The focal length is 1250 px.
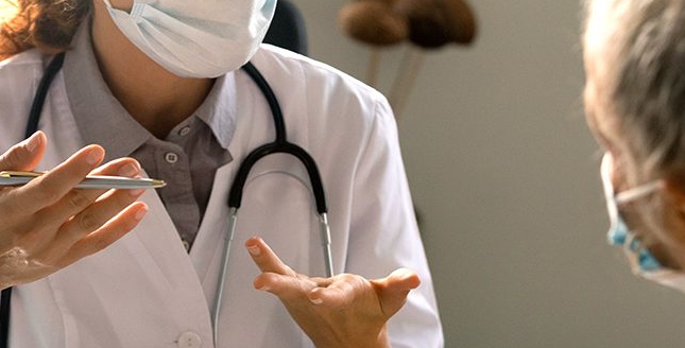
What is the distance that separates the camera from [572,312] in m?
2.83

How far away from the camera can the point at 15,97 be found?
1.49 metres

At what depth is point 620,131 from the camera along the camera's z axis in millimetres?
849

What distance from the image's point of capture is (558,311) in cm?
283

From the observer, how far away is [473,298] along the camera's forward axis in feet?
9.29

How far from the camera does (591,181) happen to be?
109 inches

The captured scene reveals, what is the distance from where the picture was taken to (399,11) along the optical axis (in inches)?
103

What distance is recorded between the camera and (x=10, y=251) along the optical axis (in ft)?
3.81

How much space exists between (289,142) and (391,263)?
0.61 feet

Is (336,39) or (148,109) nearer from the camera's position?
(148,109)

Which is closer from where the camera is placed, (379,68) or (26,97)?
(26,97)

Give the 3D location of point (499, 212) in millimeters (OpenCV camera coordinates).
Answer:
(344, 85, 2800)

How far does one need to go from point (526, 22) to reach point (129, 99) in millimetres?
1374

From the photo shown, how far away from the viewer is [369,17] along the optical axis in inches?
102

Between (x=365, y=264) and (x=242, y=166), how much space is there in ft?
0.62

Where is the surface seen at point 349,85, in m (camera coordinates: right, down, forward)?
(0.01, -0.11, 1.58)

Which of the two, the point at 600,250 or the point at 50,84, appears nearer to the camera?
the point at 50,84

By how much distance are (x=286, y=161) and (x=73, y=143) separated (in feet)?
0.83

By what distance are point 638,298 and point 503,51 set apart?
615 millimetres

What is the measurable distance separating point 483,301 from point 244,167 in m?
1.47

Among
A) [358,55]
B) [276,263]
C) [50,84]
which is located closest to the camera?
[276,263]

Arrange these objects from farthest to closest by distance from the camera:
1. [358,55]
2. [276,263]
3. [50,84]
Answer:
[358,55] → [50,84] → [276,263]

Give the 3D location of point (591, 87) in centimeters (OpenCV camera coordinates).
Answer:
(17, -6, 88)
